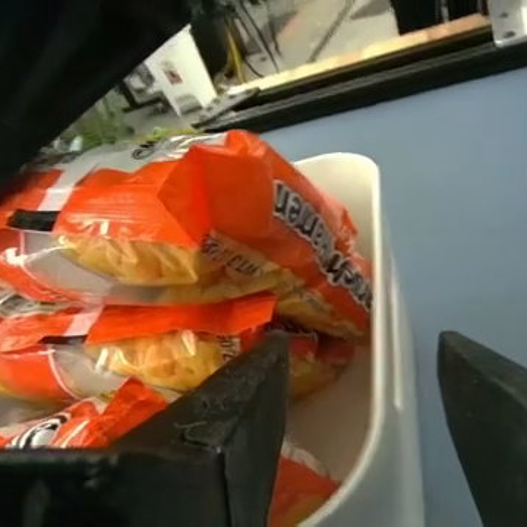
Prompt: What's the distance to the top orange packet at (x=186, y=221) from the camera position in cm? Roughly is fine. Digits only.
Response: 10

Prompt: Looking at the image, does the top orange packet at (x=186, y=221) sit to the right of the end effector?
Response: no

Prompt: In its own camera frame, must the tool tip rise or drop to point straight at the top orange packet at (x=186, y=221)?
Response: up

